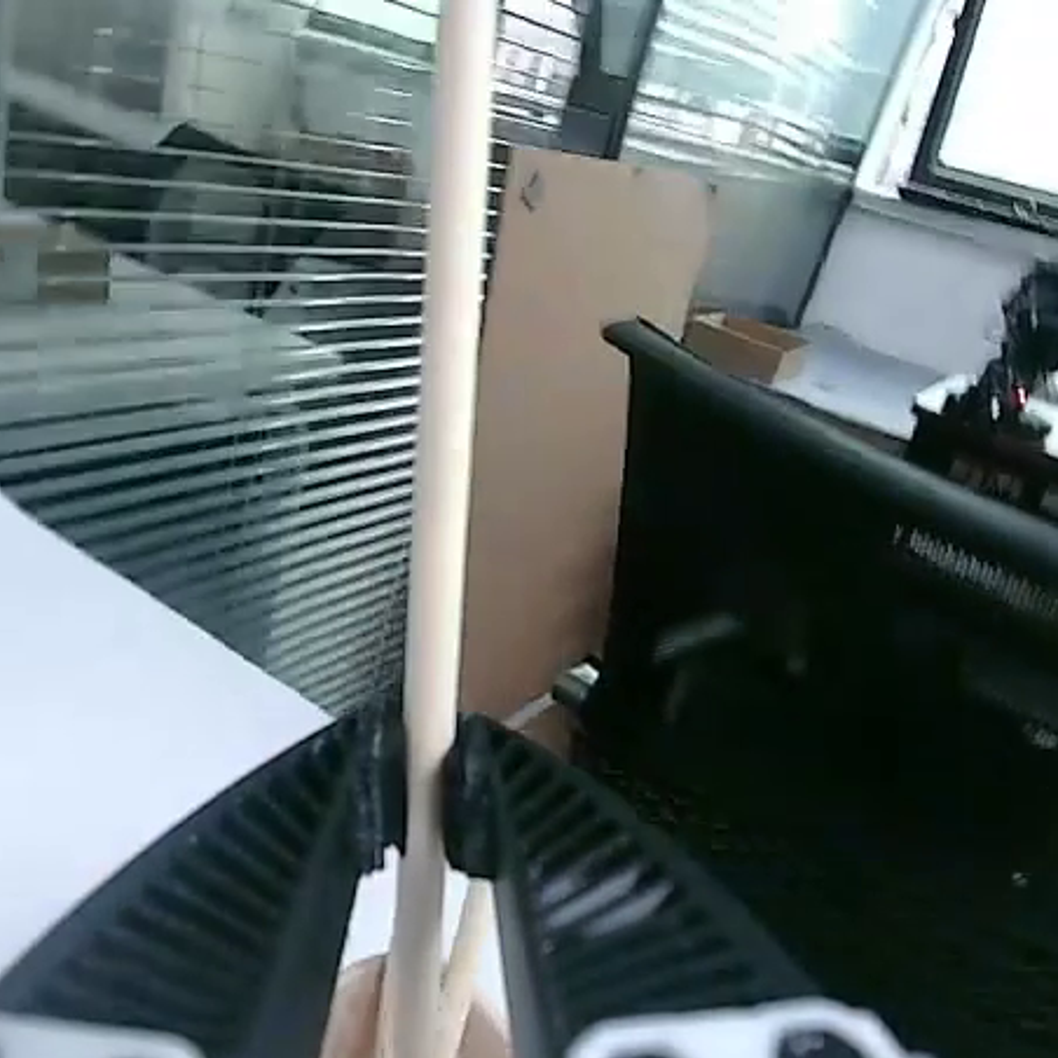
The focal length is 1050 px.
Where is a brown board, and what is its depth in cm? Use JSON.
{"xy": [576, 399], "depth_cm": 123.6}
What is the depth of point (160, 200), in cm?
84.9
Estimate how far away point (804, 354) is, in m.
1.64
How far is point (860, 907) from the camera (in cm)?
65.8
